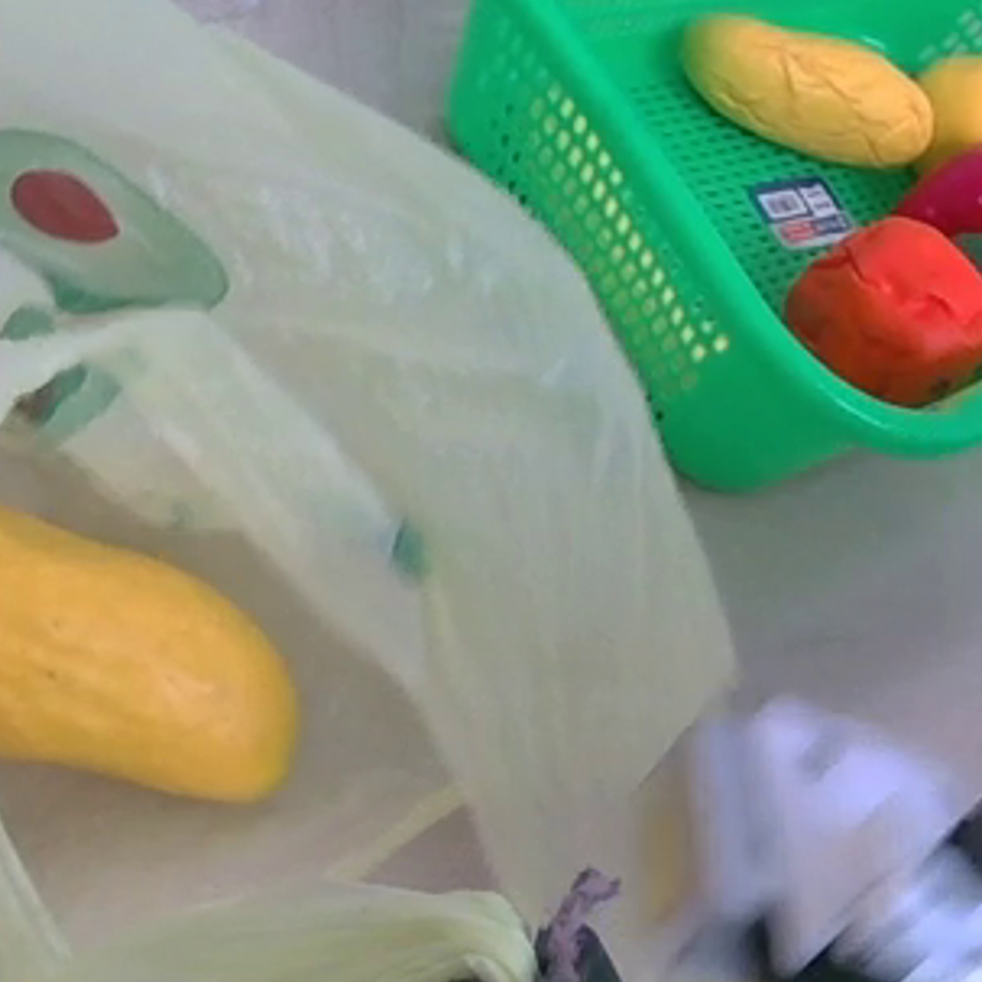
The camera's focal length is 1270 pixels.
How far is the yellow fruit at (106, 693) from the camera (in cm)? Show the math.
Physical span ≈ 4.9 cm
Opposite edges: (90, 768), (136, 556)
Apparent span = sqrt((136 - 90)^2 + (768 - 556)^2) = 217 px
Distance = focal length * physical span / apparent span = 1270 * 4.9 / 217 = 28.7 cm
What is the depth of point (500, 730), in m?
0.325
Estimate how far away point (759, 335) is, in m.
0.360
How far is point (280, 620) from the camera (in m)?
0.321
